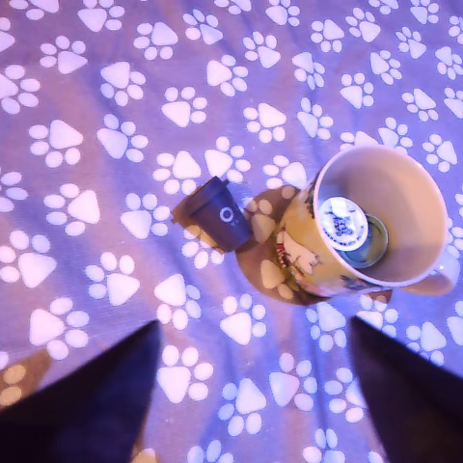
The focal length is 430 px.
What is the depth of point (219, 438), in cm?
25.3
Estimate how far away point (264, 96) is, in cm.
33.0
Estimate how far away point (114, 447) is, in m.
0.10
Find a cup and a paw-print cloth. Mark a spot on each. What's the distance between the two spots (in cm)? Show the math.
Cup: pixel (381, 178), depth ≈ 27.1 cm
Paw-print cloth: pixel (79, 116), depth ≈ 28.4 cm
Gap in the image plane ≈ 19.7 cm
Depth gap = 28.4 - 27.1 = 1.3 cm
Straight-line distance = √(gap in the image plane² + depth gap²) = √(19.7² + 1.3²) = 19.7 cm
